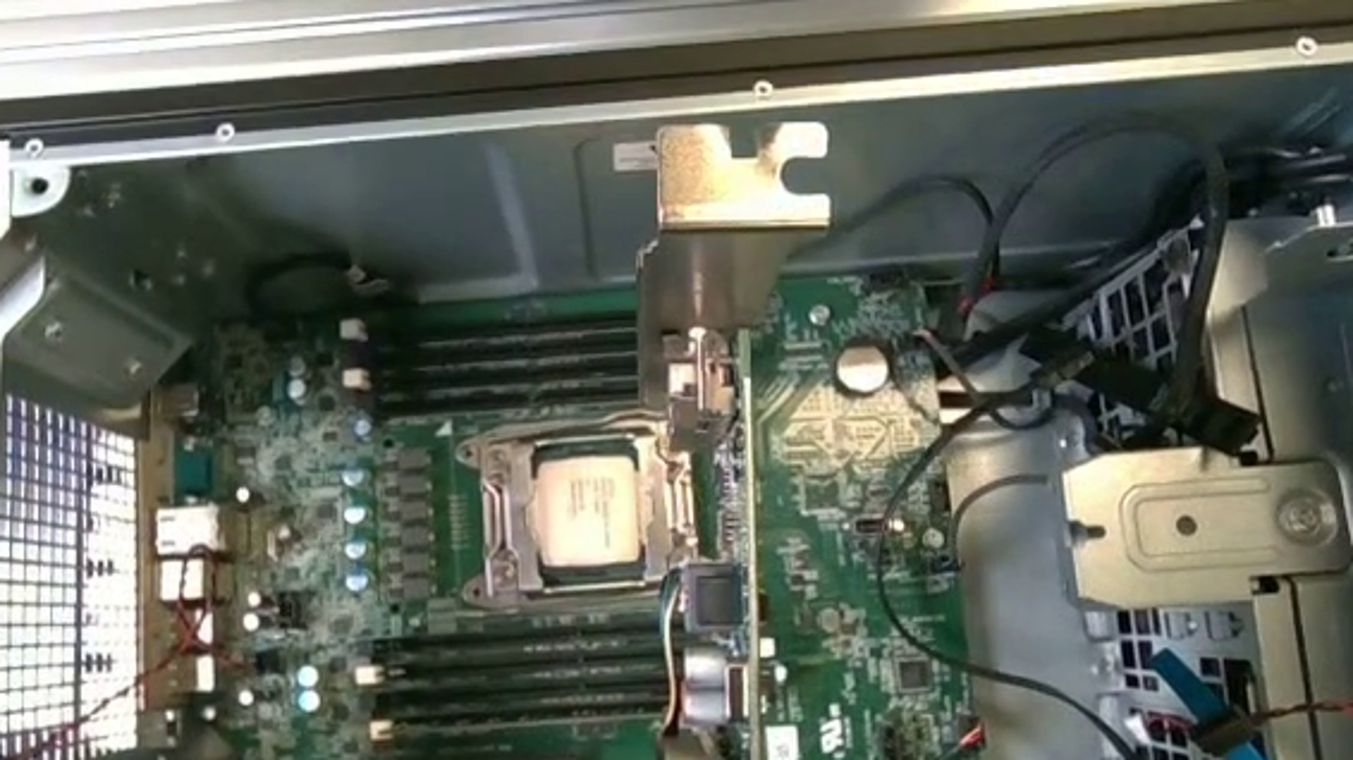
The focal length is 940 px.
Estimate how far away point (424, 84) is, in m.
0.240
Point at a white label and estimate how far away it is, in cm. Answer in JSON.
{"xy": [778, 734], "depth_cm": 36.1}
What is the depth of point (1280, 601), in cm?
28.4
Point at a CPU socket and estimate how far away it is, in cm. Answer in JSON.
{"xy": [586, 498], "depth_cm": 36.9}
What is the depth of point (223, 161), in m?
0.247
